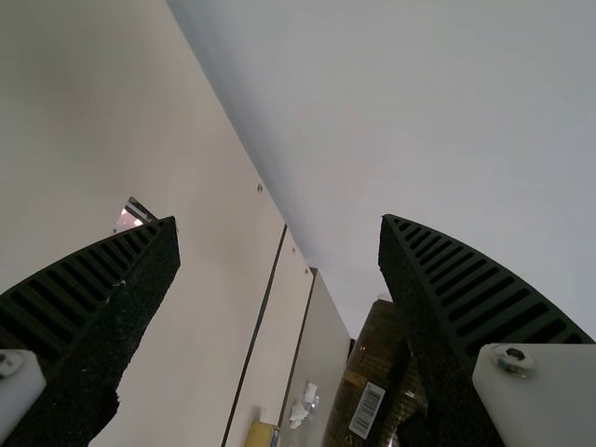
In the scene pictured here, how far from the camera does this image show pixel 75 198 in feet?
1.05

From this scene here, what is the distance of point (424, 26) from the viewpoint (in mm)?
407

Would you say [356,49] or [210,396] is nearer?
[356,49]

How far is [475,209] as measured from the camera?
0.65m

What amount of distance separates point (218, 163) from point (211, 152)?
23mm

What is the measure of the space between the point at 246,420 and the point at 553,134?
0.72 meters

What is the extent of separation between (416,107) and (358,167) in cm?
16.2

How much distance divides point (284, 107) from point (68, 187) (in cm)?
34.1

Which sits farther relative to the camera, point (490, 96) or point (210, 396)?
point (210, 396)

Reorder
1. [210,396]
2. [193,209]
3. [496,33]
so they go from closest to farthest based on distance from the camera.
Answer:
[496,33], [193,209], [210,396]

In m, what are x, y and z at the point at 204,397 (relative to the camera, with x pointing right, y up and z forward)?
(-0.146, -0.279, 0.561)

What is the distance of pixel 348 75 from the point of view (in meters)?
0.49

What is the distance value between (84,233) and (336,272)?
786 millimetres

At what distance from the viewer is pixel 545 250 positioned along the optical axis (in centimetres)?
68.5

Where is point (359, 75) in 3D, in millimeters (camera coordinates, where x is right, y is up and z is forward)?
(82, 189, 482)

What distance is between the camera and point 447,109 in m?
0.50

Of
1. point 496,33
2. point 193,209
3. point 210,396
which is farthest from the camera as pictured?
point 210,396

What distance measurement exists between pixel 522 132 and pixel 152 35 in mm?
486

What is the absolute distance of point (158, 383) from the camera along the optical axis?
45.9 cm

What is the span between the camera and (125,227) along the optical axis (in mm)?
381

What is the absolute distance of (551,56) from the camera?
408 mm

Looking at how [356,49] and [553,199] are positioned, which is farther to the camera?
[553,199]

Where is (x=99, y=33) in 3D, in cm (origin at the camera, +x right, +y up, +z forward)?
(-17.9, 16.5, 32.3)
